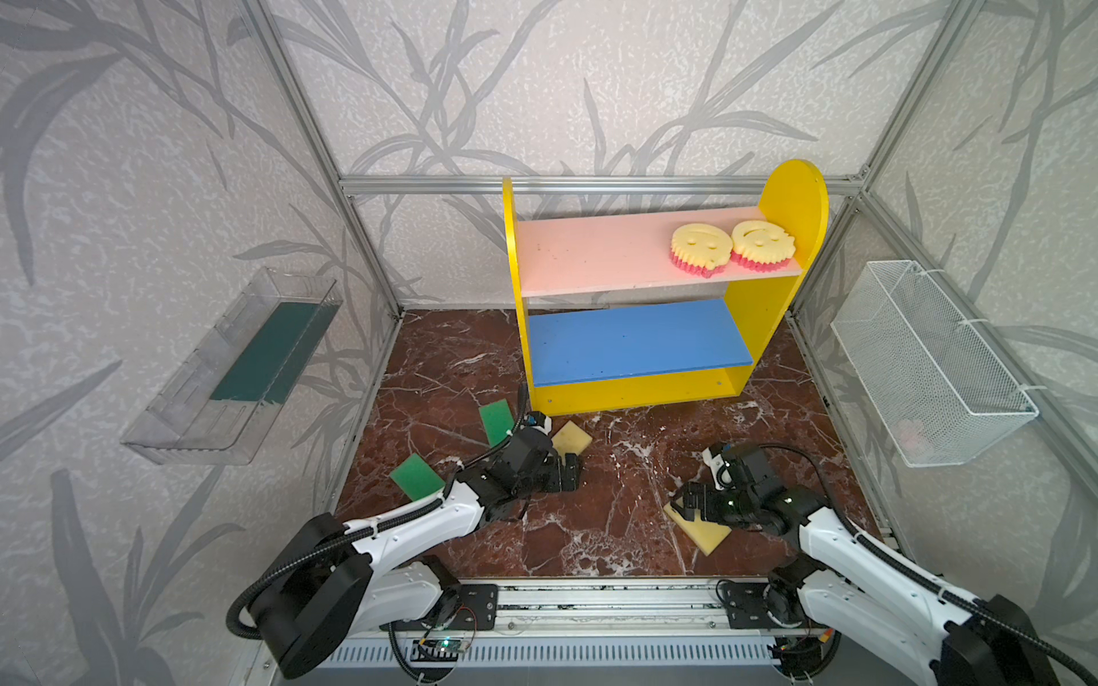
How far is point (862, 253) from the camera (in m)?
1.010
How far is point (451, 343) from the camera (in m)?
1.159
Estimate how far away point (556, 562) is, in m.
0.804
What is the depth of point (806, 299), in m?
1.224
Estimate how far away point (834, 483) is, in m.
0.906
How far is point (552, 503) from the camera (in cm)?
88.0
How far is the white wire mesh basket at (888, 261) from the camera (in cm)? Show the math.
Opposite edges: (864, 263), (913, 259)
Physical span ~ 9.6 cm
Span in the image = sqrt((913 - 864)**2 + (263 - 259)**2) = 49 px
Focal length ~ 420 px
Distance = focal length * physical span / span in the image = 420 * 9.6 / 49 = 82.3 cm
